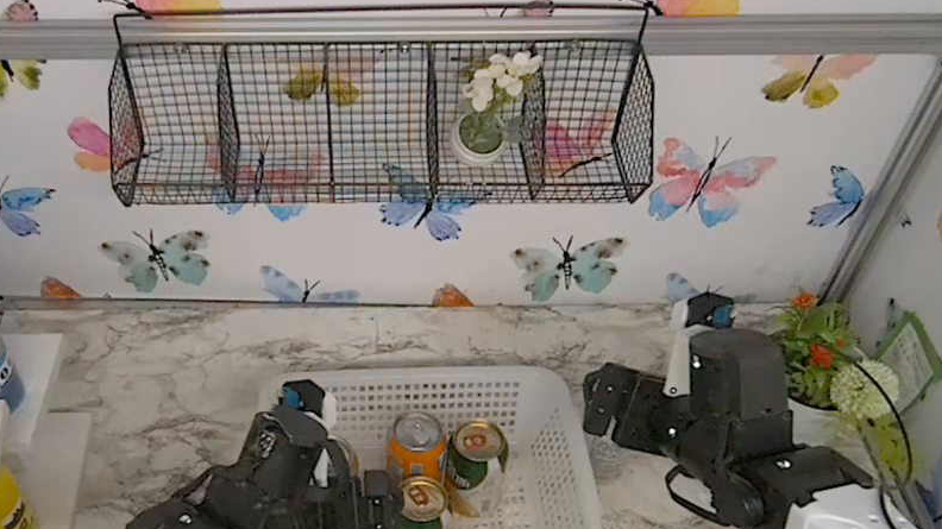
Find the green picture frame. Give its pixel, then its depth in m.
(911, 350), 1.104 m
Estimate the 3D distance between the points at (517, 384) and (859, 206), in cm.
52.6
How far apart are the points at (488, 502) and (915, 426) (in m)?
0.572
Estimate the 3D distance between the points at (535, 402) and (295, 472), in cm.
44.1
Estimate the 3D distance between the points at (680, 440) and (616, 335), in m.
0.489
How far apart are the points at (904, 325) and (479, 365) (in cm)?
52.7
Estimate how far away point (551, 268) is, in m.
1.211
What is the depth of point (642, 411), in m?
0.781
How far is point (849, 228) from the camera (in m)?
1.169
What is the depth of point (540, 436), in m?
1.031
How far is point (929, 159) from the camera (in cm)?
106.0
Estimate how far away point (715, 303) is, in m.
0.763
